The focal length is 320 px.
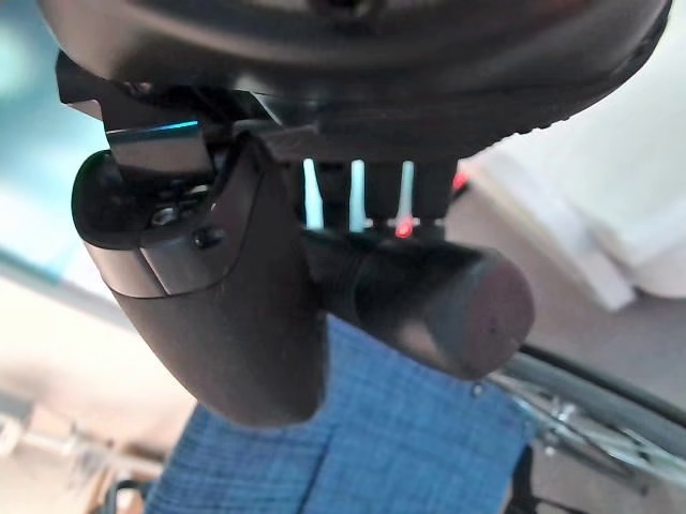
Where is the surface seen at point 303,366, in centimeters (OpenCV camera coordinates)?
(-1.0, 2.5, 8.2)

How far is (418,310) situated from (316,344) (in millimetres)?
30

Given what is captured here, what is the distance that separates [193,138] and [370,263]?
0.160 feet

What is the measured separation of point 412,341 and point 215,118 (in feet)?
0.19

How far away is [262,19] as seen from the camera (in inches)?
1.65

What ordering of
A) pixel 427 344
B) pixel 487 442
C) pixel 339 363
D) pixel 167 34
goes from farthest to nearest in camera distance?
pixel 487 442
pixel 339 363
pixel 427 344
pixel 167 34

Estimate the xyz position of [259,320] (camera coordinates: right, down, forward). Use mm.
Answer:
(-17, 11, 69)

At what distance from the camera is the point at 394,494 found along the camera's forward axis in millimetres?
222

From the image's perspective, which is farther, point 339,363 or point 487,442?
point 487,442

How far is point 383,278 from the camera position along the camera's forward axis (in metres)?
0.08

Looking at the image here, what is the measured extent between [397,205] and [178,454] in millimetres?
160

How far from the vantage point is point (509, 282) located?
0.08m

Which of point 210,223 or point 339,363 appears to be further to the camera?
point 339,363

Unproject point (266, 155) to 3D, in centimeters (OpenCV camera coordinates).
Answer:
(-1.5, -2.2, 6.5)

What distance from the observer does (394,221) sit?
12.0 cm

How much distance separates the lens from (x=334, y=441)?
0.639 feet

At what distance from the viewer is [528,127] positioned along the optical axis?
2.37 inches

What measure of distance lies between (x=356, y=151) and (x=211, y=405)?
0.07 metres

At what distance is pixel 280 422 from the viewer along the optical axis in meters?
0.09

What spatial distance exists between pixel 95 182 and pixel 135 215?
14mm

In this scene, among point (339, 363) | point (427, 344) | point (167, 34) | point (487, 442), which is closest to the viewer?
point (167, 34)

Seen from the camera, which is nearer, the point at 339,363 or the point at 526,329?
the point at 526,329

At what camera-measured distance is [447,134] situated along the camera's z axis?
61mm
